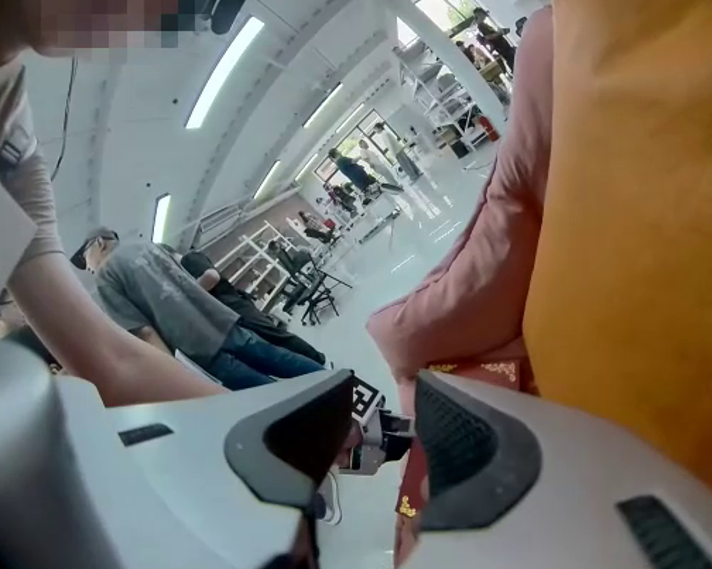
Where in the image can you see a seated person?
[168,290]

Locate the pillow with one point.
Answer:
[697, 194]

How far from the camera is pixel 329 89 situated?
3.087 meters

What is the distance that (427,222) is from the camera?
2242 millimetres

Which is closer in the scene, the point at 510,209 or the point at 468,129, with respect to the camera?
the point at 510,209

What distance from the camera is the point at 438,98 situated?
2365 mm

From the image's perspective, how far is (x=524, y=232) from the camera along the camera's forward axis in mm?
246

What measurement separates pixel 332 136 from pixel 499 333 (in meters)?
4.836

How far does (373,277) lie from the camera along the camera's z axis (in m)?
2.407

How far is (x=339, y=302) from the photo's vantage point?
2.698 metres

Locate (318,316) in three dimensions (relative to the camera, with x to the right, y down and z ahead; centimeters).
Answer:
(-52.2, 45.2, 296.3)

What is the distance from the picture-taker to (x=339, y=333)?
2120 mm

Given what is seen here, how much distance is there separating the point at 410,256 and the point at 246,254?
3.911 m

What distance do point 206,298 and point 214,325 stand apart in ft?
0.406

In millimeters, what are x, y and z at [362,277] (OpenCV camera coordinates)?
(78, -89, 2672)

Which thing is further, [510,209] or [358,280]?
[358,280]

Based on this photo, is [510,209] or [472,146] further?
[472,146]

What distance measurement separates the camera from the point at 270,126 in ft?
10.720

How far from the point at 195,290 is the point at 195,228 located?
4.014m
